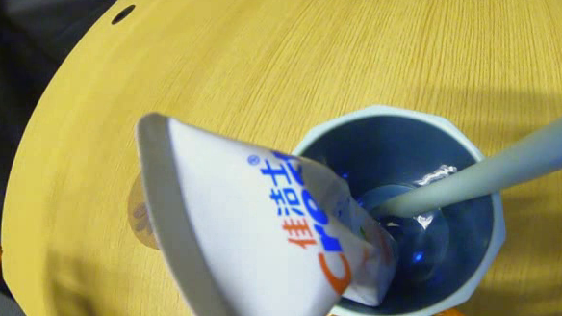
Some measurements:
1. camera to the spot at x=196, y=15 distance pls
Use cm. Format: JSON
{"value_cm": 37.5}
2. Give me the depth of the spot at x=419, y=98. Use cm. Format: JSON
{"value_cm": 21.3}
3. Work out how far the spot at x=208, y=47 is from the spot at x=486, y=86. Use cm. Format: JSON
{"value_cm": 28.8}
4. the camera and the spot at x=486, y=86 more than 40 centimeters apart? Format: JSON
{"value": false}
